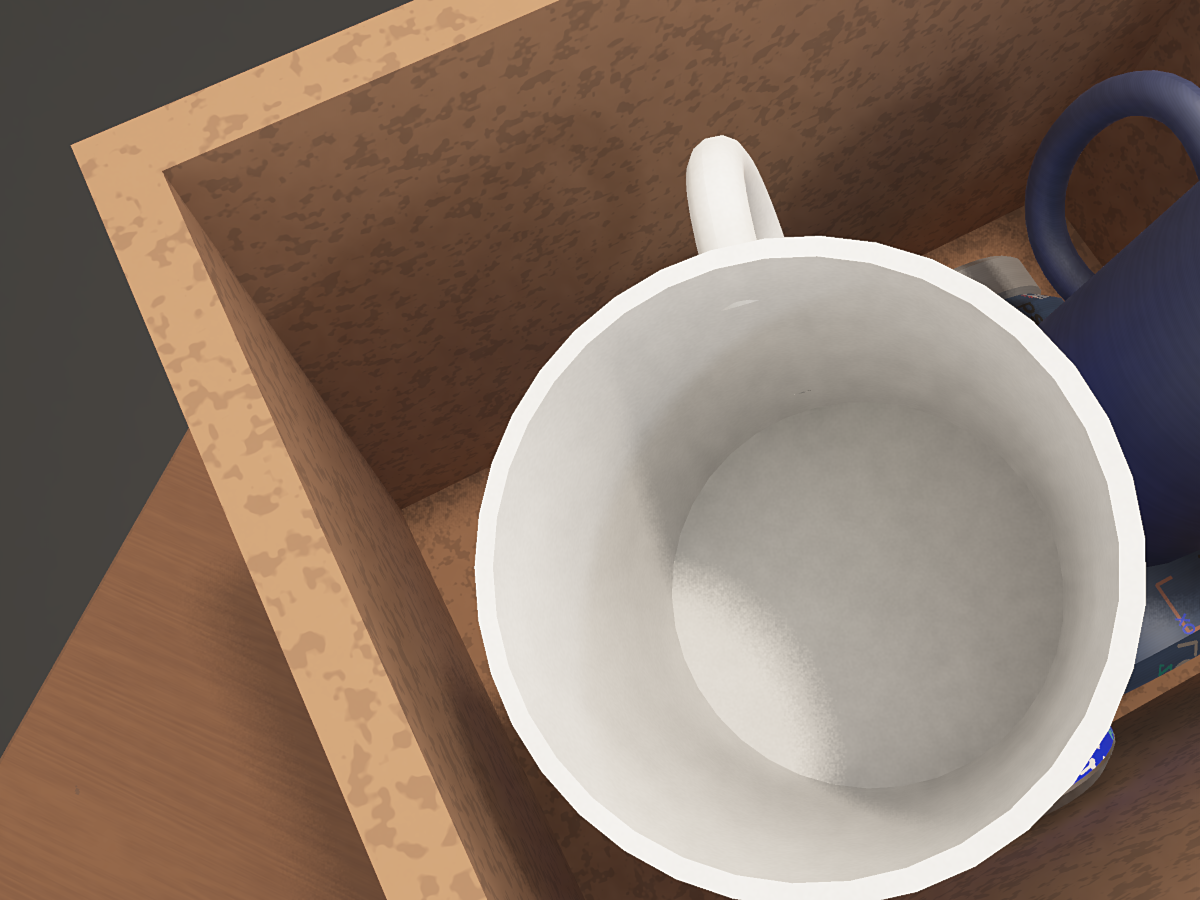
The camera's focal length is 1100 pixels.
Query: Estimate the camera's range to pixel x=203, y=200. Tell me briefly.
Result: Looks like 198 mm.
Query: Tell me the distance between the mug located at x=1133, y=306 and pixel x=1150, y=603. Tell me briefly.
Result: Roughly 93 mm.
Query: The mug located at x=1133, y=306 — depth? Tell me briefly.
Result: Looks like 238 mm.
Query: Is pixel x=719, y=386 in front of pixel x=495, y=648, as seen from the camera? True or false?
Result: False.
